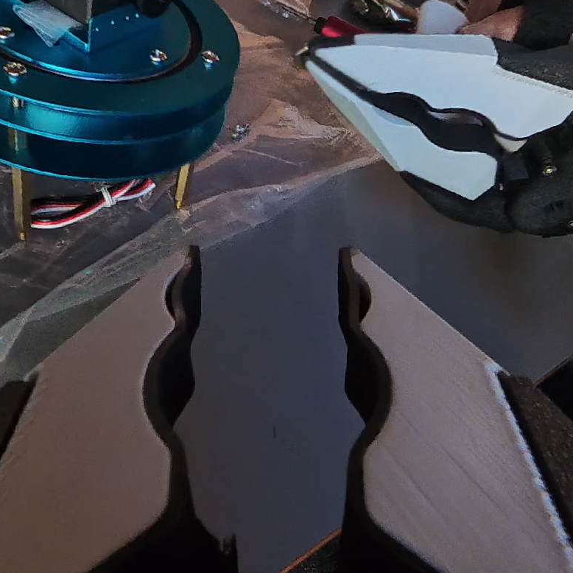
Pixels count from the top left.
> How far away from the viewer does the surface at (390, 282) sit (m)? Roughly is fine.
~0.12 m
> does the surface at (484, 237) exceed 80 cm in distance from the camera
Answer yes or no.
no
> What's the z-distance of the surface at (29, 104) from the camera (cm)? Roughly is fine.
~19 cm
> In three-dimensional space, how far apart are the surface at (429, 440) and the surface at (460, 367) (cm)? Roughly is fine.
~2 cm
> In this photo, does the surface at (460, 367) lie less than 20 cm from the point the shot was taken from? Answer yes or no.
yes
